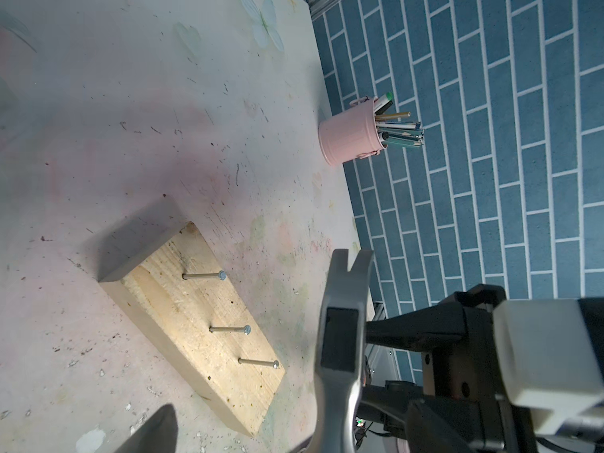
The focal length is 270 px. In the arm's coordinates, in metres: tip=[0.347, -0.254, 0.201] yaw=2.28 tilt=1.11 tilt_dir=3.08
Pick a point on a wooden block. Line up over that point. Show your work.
Wooden block: pixel (170, 306)
Where the gripper would land: (88, 363)
Gap right in the image ≈ 0.038 m
Gap up in the image ≈ 0.040 m
Image right, in the arm's axes = (cos(yaw), sin(yaw)) = (cos(2.28), sin(2.28)) = (-0.651, 0.759)
Image up, in the arm's axes = (-sin(yaw), cos(yaw)) = (-0.759, -0.651)
Move = gap right × image right + gap up × image up = 0.038 × (-0.651, 0.759) + 0.040 × (-0.759, -0.651) = (-0.055, 0.003) m
Goal = tip + move = (0.347, -0.254) + (-0.055, 0.003) = (0.292, -0.251) m
Distance to move = √((-0.055)² + 0.003²) = 0.055 m
Lined up to begin with (within 0.02 m)? 0.055 ≥ 0.02, so no
